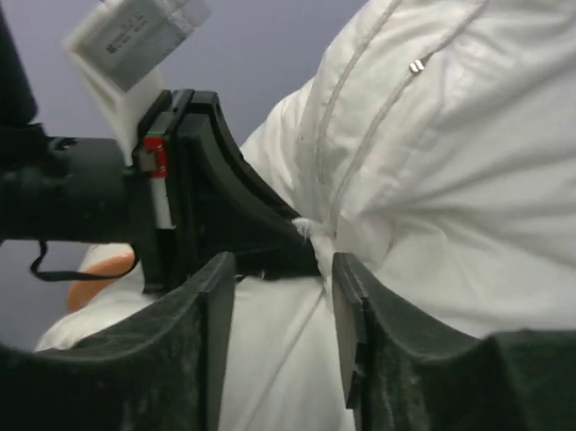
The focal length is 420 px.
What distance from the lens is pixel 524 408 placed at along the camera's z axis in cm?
3.1

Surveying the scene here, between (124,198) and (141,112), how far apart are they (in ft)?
0.140

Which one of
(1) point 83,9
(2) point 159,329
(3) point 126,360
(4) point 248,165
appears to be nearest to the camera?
(3) point 126,360

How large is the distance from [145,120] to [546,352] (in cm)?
17.7

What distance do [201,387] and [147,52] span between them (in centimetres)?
12.6

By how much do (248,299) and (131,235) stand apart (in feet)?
0.225

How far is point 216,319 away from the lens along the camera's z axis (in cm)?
10.5

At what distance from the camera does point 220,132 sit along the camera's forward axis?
8.01 inches

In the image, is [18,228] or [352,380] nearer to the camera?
[352,380]

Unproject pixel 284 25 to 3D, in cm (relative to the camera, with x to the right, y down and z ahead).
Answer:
(-0.5, -29.8, 64.7)

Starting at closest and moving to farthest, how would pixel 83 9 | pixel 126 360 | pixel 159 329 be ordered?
pixel 126 360, pixel 159 329, pixel 83 9

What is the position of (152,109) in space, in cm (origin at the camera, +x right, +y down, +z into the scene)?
(-6.0, -4.7, 18.6)

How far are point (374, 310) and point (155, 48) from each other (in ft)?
0.424

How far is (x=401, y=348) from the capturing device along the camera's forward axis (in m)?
0.064

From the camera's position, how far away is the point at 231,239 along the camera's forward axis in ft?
0.731

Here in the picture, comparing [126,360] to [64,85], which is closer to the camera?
[126,360]

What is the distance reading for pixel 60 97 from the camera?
1.962 feet

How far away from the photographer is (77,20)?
1.828 feet

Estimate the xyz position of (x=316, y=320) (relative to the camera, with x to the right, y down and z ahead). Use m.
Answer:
(0.015, 0.056, 0.224)

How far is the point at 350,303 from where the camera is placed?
9.5cm

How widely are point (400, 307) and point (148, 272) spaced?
15.6 cm

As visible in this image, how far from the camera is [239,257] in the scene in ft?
0.760

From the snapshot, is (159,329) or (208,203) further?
(208,203)
